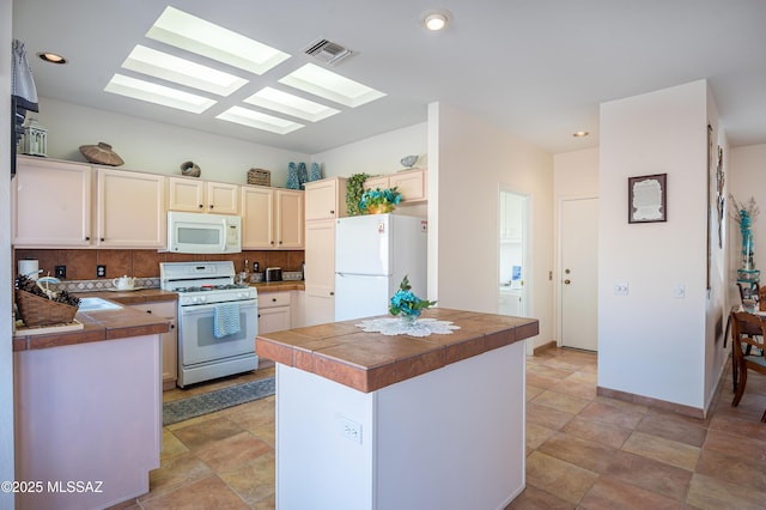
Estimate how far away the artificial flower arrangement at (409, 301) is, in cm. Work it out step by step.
Endpoints: (403, 277), (434, 305)
Physical size ≈ 20.4 cm
Size in pixels = √((434 − 403)² + (305 − 277)²) = 42 px
Focal length ≈ 410 px
Distance = focal length × physical size / size in pixels = 410 × 20.4 / 42 = 199.1 cm
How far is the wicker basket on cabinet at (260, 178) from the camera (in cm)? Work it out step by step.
Endpoints: (246, 177), (271, 177)
Physical size ≈ 30.3 cm
Size in pixels = 271 − 246 = 25 px
Distance = focal length × physical size / size in pixels = 410 × 30.3 / 25 = 496.9 cm
